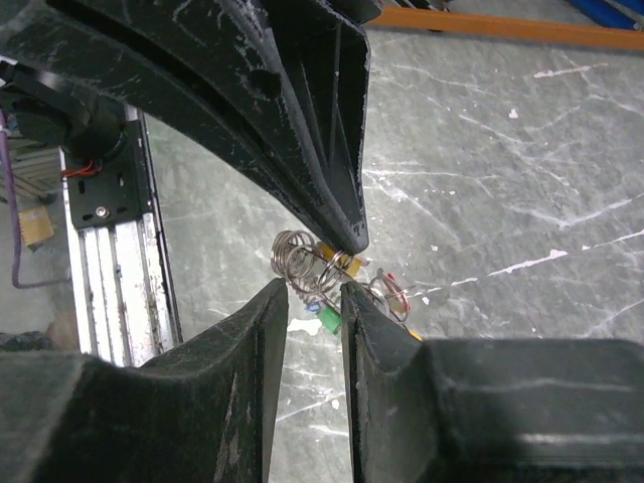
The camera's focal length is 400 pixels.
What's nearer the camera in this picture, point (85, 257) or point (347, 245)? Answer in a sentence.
Between point (85, 257) and point (347, 245), the one that comes first in depth is point (347, 245).
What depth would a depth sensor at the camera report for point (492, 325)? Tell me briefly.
The camera's distance to point (492, 325) comes out to 424 mm.
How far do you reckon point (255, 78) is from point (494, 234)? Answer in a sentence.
The vector from point (255, 78) to point (494, 234) has a length of 410 mm.
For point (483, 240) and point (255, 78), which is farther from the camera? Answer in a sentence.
Depth comparison of point (483, 240) and point (255, 78): the farther is point (483, 240).
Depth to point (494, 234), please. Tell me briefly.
In camera coordinates, point (494, 234) has a depth of 448 mm.
